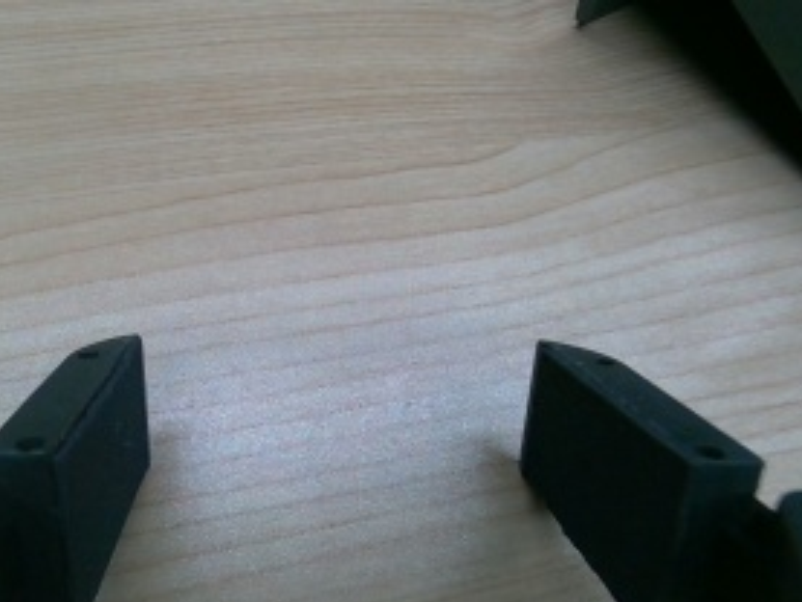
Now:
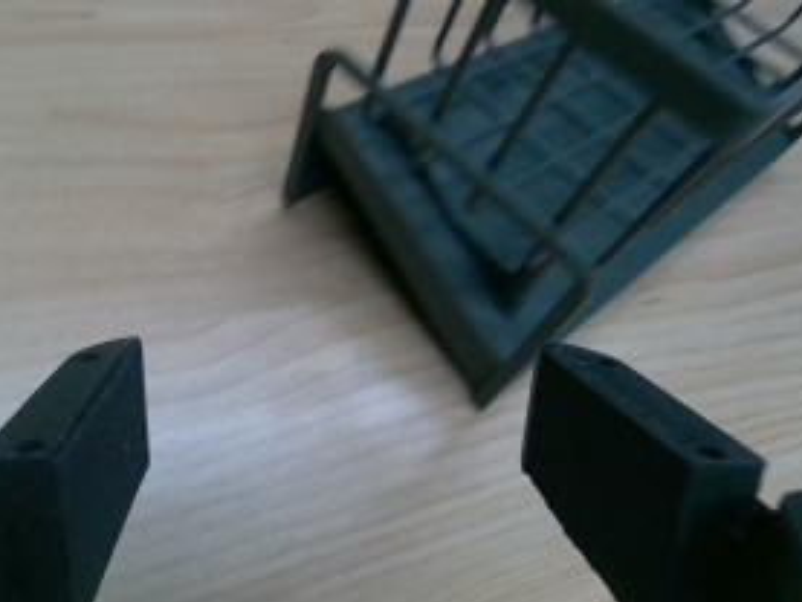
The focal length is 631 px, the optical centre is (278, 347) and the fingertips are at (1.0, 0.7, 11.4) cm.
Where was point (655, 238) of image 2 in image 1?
out of view
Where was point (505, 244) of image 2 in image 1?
out of view
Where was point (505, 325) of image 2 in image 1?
out of view
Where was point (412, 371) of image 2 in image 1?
[780, 210]
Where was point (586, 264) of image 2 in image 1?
out of view
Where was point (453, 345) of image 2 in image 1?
out of view
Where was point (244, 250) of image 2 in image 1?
[531, 72]
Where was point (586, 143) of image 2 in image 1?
out of view
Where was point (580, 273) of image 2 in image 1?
out of view
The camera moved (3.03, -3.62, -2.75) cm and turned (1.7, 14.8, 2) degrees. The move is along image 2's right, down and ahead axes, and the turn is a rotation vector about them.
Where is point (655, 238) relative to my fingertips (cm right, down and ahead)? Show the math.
Match in image 1: out of view, so can't triangulate
Depth ≈ 21.1 cm
Right of the camera = (x − centre x) × depth ÷ focal length = (655 − 278) × 21.1 ÷ 631 = 12.6 cm
Down from the camera = (y − centre y) × depth ÷ focal length = (238 − 347) × 21.1 ÷ 631 = -3.6 cm
Offset = (right, down, depth) − fingertips = (12.6, -3.6, 21.1) − (1.0, 0.7, 11.4) = (11.6, -4.3, 9.7) cm
Would closing now pinch that exact spot? no
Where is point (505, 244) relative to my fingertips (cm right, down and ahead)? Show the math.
Match in image 1: out of view, so can't triangulate
Depth ≈ 18.2 cm
Right of the camera = (x − centre x) × depth ÷ focal length = (505 − 278) × 18.2 ÷ 631 = 6.5 cm
Down from the camera = (y − centre y) × depth ÷ focal length = (244 − 347) × 18.2 ÷ 631 = -3.0 cm
Offset = (right, down, depth) − fingertips = (6.5, -3.0, 18.2) − (1.0, 0.7, 11.4) = (5.5, -3.7, 6.8) cm
Would closing now pinch that exact spot? no
